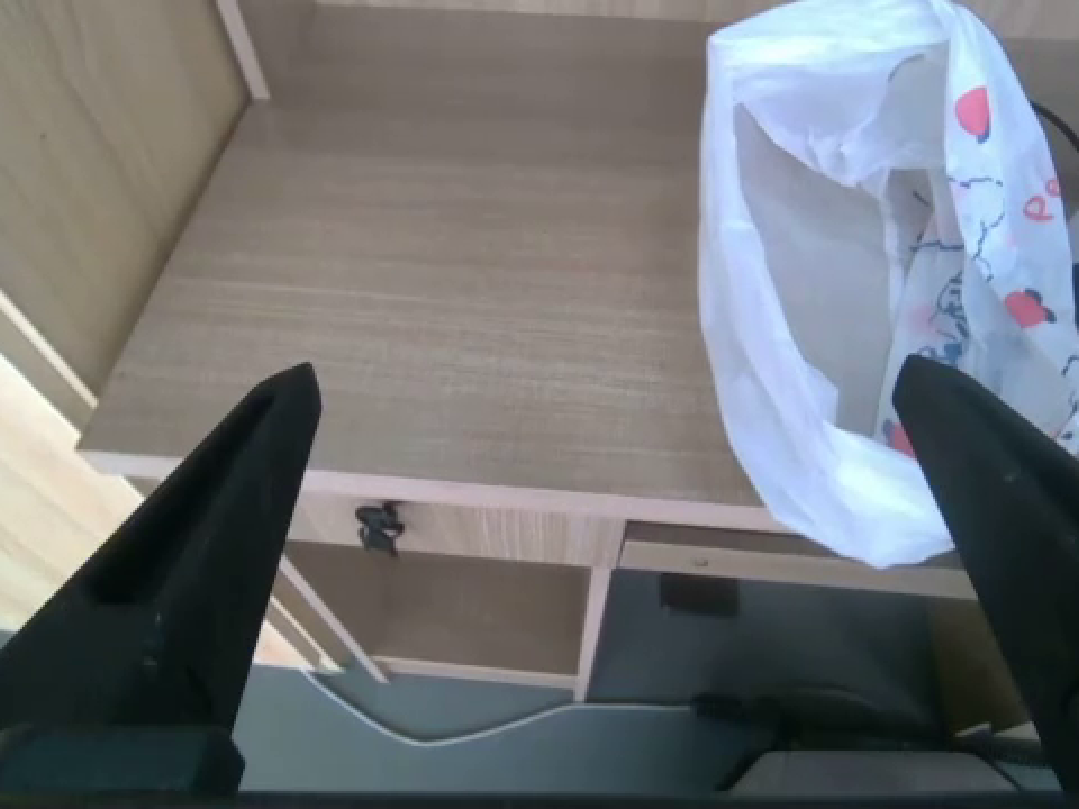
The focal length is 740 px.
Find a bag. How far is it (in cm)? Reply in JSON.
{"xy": [873, 268], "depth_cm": 47.8}
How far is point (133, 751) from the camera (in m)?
0.064
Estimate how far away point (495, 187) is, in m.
0.524
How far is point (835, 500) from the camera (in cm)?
32.6
